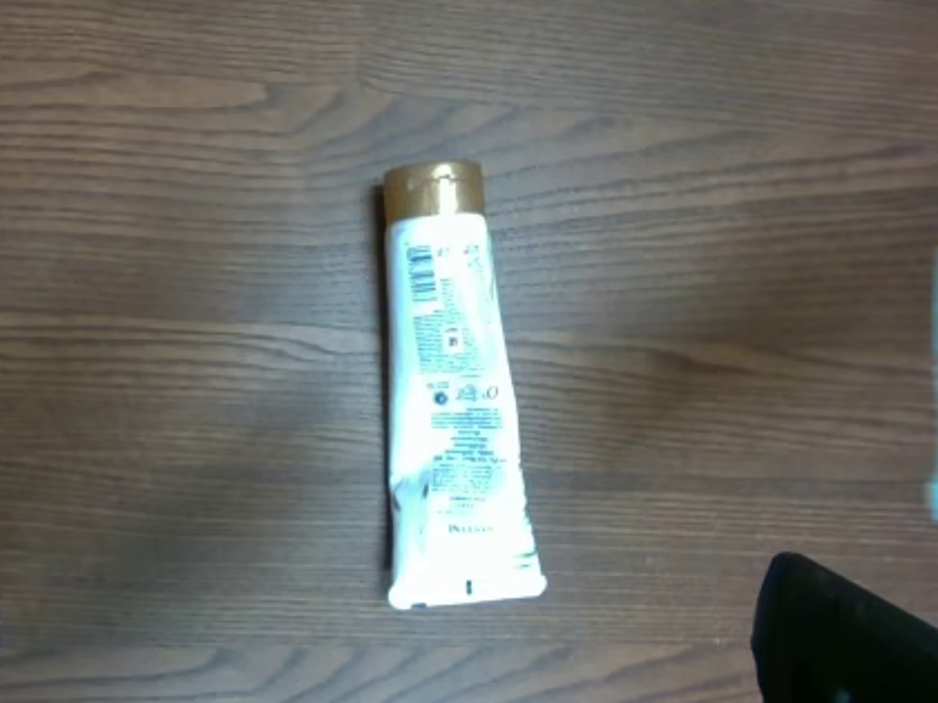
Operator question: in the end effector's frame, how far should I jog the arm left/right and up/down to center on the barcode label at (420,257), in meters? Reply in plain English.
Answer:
It's 0.027 meters to the right and 0.041 meters down in the gripper's frame.
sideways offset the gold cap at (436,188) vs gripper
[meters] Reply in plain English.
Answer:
About 0.034 meters to the right.
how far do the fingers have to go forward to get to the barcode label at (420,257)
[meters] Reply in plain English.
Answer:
0.242 meters more.
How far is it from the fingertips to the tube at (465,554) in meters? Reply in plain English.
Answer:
Estimated at 0.259 meters.
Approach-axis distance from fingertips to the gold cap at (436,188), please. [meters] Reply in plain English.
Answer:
The gold cap at (436,188) is 0.256 meters ahead.
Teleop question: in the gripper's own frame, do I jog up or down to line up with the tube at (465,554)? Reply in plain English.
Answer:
In gripper coordinates, the vertical direction toward the tube at (465,554) is down.
